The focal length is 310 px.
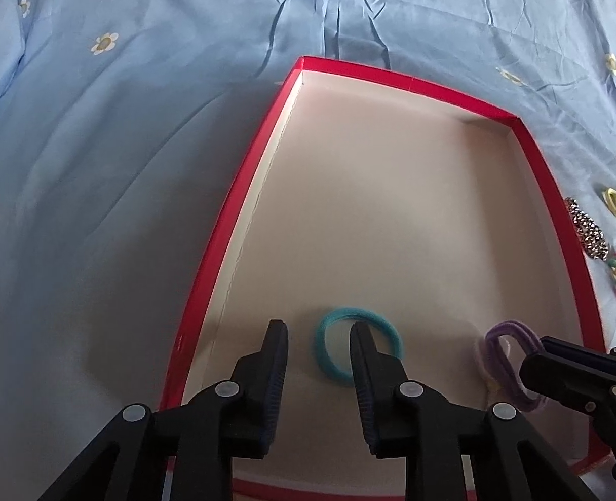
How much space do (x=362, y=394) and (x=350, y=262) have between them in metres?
0.080

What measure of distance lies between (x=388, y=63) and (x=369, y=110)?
0.111 meters

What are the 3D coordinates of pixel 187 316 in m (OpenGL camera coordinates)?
(-0.045, -0.024, -0.108)

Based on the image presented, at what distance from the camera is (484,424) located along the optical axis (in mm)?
63

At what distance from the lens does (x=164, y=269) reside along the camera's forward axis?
13.8 centimetres

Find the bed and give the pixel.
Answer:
(130,121)

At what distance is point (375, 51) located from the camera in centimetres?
29.8

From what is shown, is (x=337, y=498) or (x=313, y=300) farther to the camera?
(x=313, y=300)

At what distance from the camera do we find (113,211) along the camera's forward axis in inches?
5.89

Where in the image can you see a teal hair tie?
(322, 346)

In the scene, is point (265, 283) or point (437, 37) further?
point (437, 37)

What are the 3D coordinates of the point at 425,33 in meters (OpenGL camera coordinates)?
(0.160, 0.302, -0.334)

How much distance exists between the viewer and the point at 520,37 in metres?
0.328

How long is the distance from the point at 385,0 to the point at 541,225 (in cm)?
37.2

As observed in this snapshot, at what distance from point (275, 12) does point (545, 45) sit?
1.455 feet

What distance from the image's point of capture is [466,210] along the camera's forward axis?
185mm

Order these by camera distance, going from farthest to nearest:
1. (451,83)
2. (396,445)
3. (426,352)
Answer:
(451,83) → (426,352) → (396,445)

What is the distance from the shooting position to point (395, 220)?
0.570 ft

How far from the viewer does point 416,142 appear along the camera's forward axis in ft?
0.715
